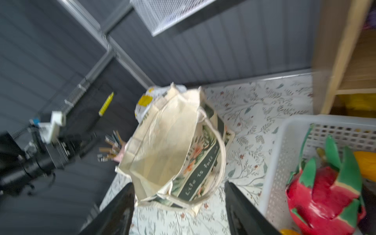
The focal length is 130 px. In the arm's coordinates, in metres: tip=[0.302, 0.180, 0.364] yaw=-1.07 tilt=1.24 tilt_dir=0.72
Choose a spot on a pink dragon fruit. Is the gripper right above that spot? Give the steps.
Pink dragon fruit: at (321, 189)
Where the gripper would land: (256, 220)
Offset right in the image ≈ 0.131 m
Offset up in the image ≈ 0.031 m
Image right, in the arm's axes = (cos(yaw), sin(yaw)) = (cos(-1.07), sin(-1.07)) = (0.480, -0.877)
Image up, in the arm's axes = (-sin(yaw), cos(yaw)) = (0.877, 0.480)
Move = offset right · image right + offset up · image up = 0.131 · (0.480, -0.877) + 0.031 · (0.877, 0.480) = (0.090, -0.100) m
New position = tip + move = (0.302, 0.180) + (0.090, -0.100) = (0.392, 0.080) m
Distance to move = √(0.090² + (-0.100)²) = 0.135 m
Lined up (within 0.02 m)? 0.135 ≥ 0.02, so no
